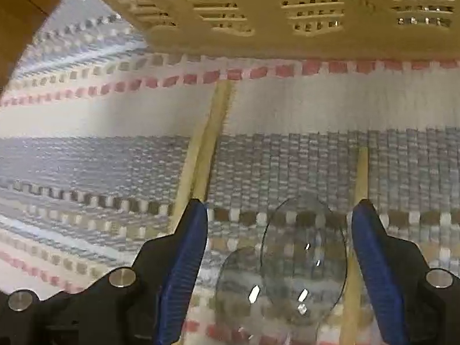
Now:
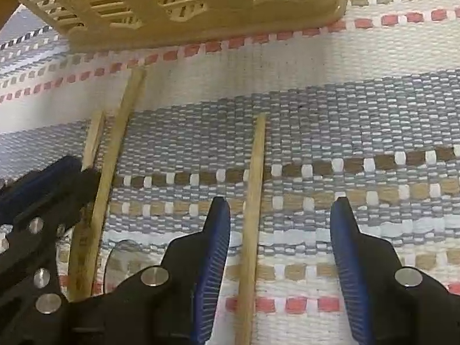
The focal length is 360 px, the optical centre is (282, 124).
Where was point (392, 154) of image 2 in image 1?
out of view
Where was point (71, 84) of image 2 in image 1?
[151, 89]
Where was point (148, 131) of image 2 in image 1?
[260, 160]
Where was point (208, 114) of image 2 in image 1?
[336, 148]
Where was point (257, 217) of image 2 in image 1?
hidden
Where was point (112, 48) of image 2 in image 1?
[206, 53]
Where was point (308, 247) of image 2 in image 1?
hidden
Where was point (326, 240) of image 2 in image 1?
hidden
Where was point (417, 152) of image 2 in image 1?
out of view
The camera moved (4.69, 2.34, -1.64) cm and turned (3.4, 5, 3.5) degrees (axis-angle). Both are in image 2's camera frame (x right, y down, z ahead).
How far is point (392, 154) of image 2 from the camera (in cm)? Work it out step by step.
In image 1: out of view, so can't triangulate
Estimated depth ≈ 14.6 cm
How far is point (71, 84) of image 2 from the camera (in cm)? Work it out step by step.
In image 1: (151, 89)
Lens distortion: too large to triangulate
Estimated depth ≈ 20.7 cm
